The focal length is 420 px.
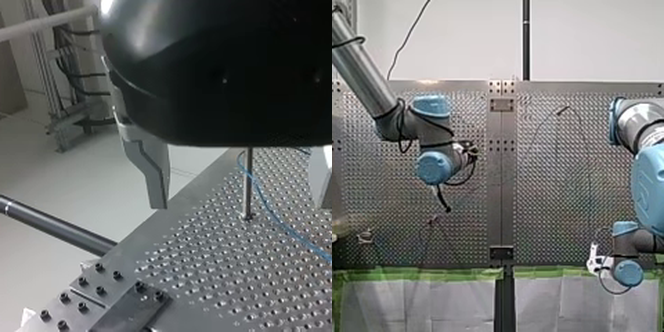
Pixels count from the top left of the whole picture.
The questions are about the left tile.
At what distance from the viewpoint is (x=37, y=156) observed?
2.343 metres

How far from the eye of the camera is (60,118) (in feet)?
7.510

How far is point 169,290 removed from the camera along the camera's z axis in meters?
0.517

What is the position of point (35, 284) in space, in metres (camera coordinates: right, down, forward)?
(-0.472, 0.431, 1.582)

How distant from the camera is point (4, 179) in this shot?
218.1cm

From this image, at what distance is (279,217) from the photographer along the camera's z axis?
0.620 metres

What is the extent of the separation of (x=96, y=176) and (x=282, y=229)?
1594 mm

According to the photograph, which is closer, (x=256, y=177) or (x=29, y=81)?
(x=256, y=177)

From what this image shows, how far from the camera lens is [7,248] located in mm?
1772

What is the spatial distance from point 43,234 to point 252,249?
1.407 metres

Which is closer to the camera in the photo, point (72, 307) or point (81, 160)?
point (72, 307)

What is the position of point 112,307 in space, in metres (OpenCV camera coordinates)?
(-0.062, 0.166, 0.497)

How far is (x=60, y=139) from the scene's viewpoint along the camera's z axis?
2328 mm

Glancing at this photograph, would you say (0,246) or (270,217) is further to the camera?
(0,246)

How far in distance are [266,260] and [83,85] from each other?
199.7cm

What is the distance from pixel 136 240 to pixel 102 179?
1500 mm

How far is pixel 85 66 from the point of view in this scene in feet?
7.653
